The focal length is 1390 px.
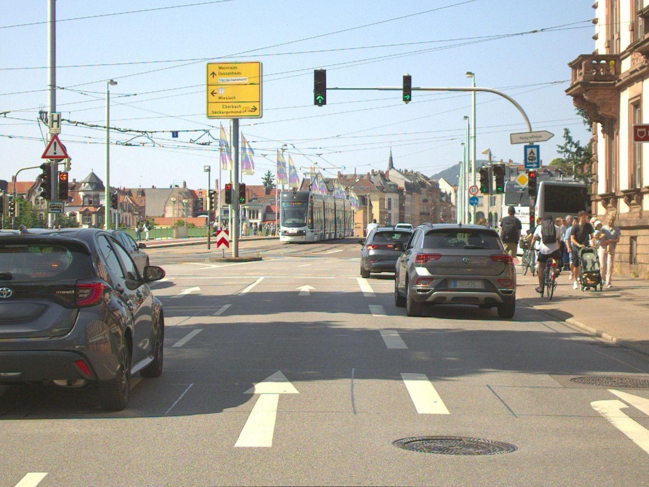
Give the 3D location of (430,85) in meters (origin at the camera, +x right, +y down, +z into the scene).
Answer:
(3.38, -4.98, 44.15)

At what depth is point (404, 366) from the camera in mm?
14645

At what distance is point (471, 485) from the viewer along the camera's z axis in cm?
812

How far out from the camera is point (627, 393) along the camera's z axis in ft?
41.9

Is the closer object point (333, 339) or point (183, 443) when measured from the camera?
point (183, 443)

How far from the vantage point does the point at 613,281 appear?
108 ft

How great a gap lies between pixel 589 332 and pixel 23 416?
436 inches

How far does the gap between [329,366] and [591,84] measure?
27.2 metres

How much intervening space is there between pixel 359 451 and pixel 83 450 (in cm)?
183

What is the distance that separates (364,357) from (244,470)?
7.15 metres

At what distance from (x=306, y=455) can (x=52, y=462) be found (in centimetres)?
160

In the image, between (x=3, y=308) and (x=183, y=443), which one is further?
(x=3, y=308)

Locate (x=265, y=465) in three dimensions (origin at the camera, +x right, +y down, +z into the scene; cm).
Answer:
(-37, 136, 861)

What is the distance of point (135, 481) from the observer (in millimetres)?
8104

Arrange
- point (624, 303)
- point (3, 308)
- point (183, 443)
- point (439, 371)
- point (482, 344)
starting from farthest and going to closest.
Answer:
point (624, 303), point (482, 344), point (439, 371), point (3, 308), point (183, 443)

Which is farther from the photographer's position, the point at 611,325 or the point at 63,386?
the point at 611,325

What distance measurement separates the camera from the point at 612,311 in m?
23.8

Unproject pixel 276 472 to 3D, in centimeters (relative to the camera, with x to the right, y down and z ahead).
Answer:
(-29, 136, 830)

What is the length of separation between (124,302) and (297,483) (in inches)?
113

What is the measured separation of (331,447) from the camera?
9270 millimetres

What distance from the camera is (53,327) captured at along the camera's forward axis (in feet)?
33.7

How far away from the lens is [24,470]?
846 centimetres

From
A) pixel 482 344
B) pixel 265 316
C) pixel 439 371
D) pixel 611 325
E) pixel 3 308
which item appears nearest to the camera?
pixel 3 308
